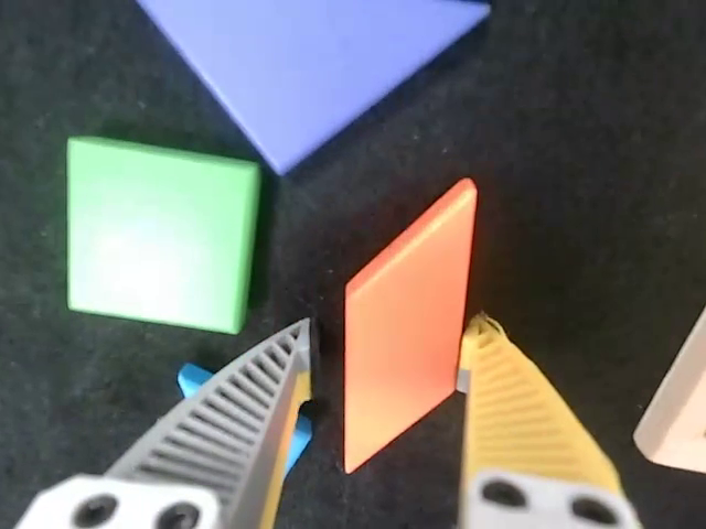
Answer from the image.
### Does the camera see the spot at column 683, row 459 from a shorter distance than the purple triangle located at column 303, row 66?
no

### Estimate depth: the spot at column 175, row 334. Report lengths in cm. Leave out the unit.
11.4

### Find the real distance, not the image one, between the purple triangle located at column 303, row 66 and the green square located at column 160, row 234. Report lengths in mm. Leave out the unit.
41

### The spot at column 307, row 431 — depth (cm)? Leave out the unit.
11.7

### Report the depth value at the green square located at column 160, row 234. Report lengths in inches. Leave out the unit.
3.8

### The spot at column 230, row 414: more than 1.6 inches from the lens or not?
yes

